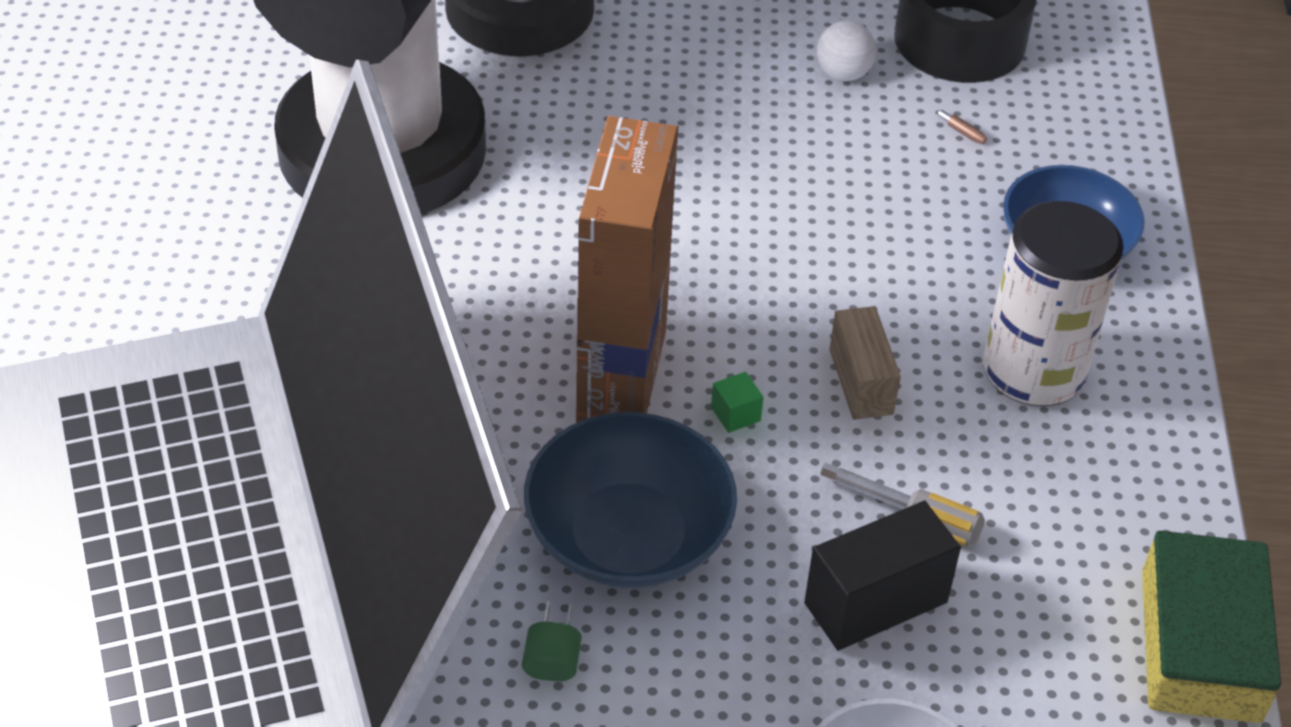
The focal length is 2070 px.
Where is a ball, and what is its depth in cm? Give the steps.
Position in the image: (846, 51)
Opposite edges: (846, 21), (846, 80)
Apparent span = 80 - 21 = 59 px
Physical span ~ 4.2 cm
Distance = focal length * physical span / apparent span = 2070 * 4.2 / 59 = 147.4 cm
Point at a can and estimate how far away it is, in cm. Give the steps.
Position in the image: (1051, 302)
Opposite edges: (1027, 403), (1077, 203)
Apparent span = sqrt((1077 - 1027)**2 + (403 - 203)**2) = 206 px
Physical span ~ 13.1 cm
Distance = focal length * physical span / apparent span = 2070 * 13.1 / 206 = 131.6 cm
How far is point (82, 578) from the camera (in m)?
1.177
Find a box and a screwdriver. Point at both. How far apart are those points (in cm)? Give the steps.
Box: at (881, 575), depth ~ 114.3 cm
Screwdriver: at (945, 508), depth ~ 121.8 cm
Difference across the image ~ 5.6 cm
Depth difference = 121.8 - 114.3 = 7.5 cm
Total distance = sqrt(difference across the image**2 + depth difference**2) = sqrt(5.6**2 + 7.5**2) = 9.4 cm
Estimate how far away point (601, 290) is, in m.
1.189
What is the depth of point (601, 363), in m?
1.235
